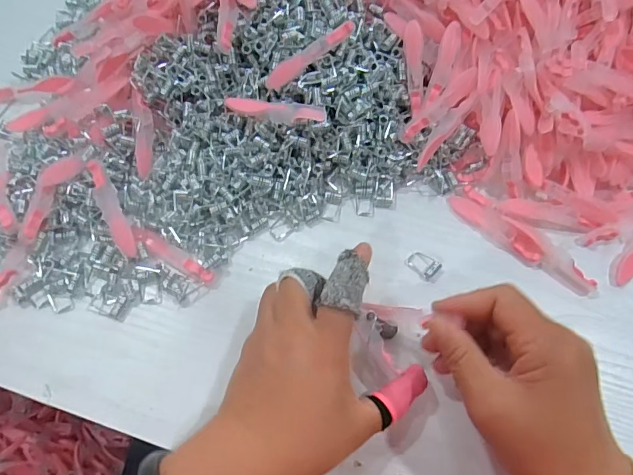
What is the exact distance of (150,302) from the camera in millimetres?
322

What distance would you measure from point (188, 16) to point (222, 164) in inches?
5.05

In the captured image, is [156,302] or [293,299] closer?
[293,299]

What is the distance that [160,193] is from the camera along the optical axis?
355 mm

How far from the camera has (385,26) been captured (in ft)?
1.218

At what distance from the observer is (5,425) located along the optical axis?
2.011 feet

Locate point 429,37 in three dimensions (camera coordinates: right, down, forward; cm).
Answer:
(9.1, -16.0, 36.5)

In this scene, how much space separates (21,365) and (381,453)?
24.2cm

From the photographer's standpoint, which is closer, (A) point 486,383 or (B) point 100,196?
(A) point 486,383

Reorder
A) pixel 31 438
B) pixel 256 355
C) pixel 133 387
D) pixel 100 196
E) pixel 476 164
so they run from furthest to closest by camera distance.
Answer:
pixel 31 438 → pixel 476 164 → pixel 100 196 → pixel 133 387 → pixel 256 355

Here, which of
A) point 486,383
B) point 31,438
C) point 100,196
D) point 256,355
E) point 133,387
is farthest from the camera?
point 31,438

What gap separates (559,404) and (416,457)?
3.95 inches

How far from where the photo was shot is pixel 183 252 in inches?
13.08

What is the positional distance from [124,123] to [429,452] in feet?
1.069

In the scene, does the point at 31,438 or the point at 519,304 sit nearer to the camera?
the point at 519,304

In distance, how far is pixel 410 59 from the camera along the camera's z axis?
36.3cm

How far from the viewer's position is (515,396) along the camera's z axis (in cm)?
22.6

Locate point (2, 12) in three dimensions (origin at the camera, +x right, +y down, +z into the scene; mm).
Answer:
(-496, -355, 720)

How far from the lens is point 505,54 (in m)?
0.374

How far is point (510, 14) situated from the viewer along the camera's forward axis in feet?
1.256

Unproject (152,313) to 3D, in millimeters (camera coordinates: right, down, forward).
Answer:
(-115, 54, 320)

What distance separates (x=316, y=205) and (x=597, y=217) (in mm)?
213

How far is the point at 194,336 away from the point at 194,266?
5.0 cm
